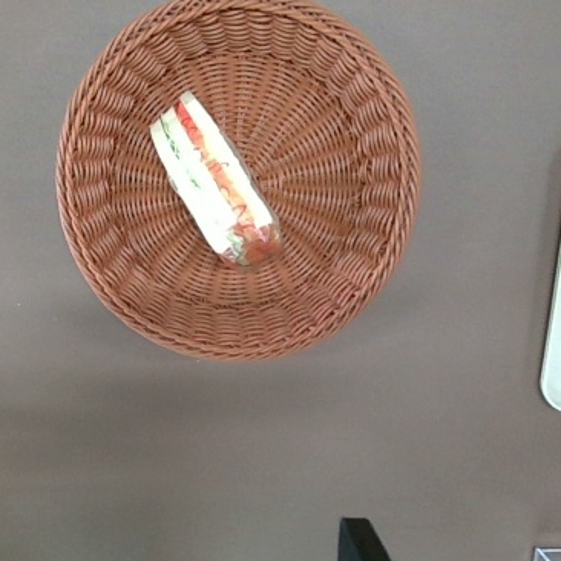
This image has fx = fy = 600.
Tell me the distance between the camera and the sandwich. 43.7 centimetres
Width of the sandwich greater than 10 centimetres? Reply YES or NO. NO
